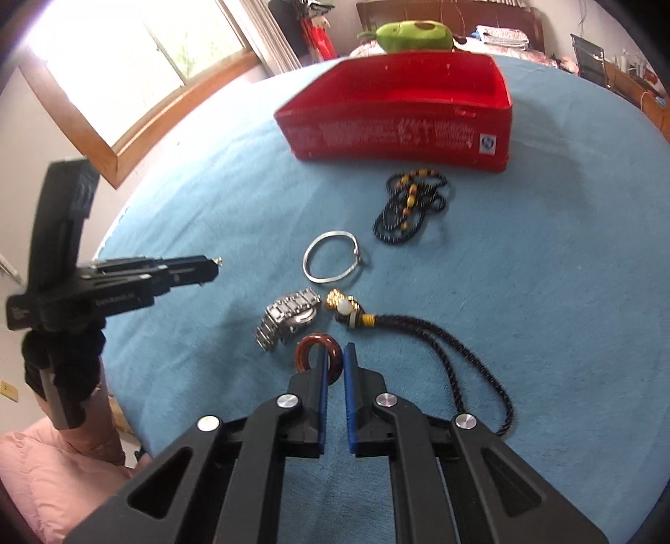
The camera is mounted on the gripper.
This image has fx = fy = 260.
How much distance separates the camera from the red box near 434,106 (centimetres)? 16.4 centimetres
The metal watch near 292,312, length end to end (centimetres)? 5.6 centimetres
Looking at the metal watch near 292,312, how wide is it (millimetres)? 27 millimetres
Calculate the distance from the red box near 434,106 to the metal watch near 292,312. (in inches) 7.9 inches
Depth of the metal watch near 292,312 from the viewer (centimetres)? 17.1 centimetres
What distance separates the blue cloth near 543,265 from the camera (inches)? 5.5 inches
